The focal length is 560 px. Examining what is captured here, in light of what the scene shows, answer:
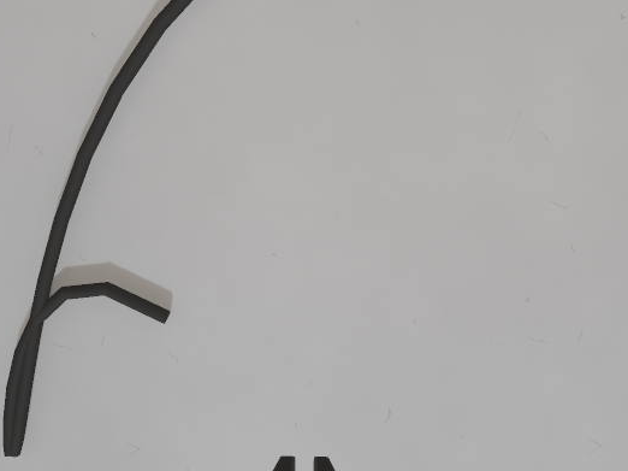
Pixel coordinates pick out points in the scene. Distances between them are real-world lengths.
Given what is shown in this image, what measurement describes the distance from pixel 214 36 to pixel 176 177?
0.153ft

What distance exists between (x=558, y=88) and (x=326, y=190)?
0.261 ft

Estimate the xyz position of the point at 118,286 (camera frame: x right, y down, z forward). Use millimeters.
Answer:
(-67, 17, 192)

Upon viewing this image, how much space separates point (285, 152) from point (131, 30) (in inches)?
2.42

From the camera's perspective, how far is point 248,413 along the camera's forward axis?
0.657 feet

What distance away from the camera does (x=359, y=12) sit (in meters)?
0.172

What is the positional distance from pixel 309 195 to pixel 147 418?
0.099 meters

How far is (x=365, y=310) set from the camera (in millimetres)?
191

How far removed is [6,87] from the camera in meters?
0.180

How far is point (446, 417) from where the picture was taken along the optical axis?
19.8cm

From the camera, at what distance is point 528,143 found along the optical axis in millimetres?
178

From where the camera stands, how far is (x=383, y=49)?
17.4cm

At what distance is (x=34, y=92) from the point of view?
18.0cm

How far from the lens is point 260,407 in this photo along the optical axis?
0.655ft

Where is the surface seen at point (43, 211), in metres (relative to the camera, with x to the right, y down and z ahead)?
(-0.091, -0.008, 0.188)

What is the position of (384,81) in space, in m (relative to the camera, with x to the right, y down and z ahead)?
(0.022, -0.049, 0.176)
